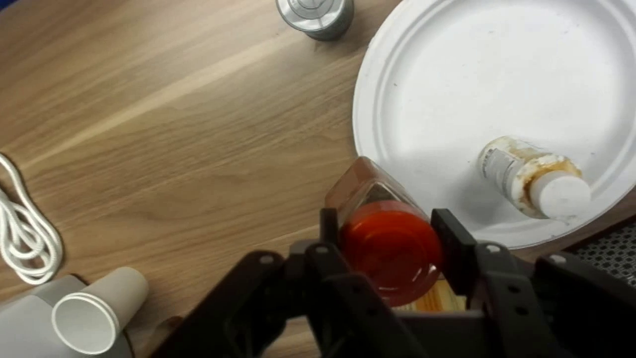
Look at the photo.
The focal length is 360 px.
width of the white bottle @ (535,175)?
1.6 inches.

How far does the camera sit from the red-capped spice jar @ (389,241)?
5.8 inches.

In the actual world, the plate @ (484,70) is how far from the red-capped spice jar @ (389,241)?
7.6 inches.

